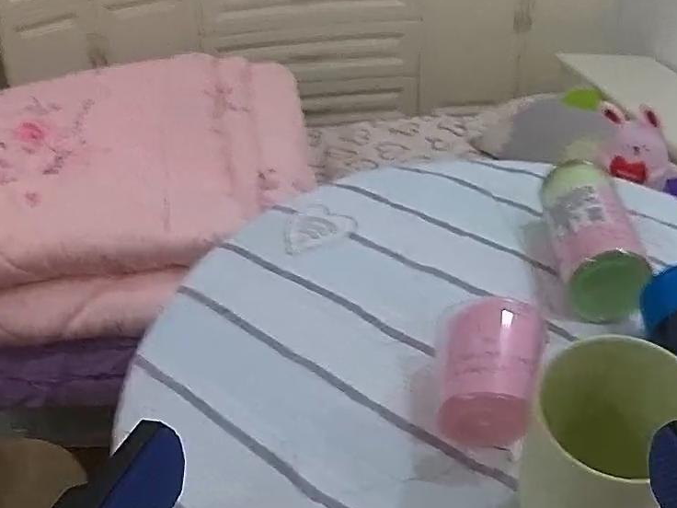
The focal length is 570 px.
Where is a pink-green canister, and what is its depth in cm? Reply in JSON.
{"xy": [596, 240], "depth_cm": 37.8}
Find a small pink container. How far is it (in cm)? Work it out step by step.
Location: (488, 352)
Opposite edges: (470, 445), (502, 298)
Apparent size = √((502 − 470)² + (445 − 298)²) = 150 px
Real size ≈ 8.6 cm
Distance = focal length × real size ÷ apparent size = 570 × 8.6 ÷ 150 = 32.7 cm
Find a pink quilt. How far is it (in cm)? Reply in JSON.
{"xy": [64, 207], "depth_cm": 79.8}
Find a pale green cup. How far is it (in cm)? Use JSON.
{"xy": [606, 394], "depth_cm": 25.7}
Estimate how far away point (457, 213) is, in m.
0.508
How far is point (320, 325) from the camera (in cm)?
39.2
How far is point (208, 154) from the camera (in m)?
1.006
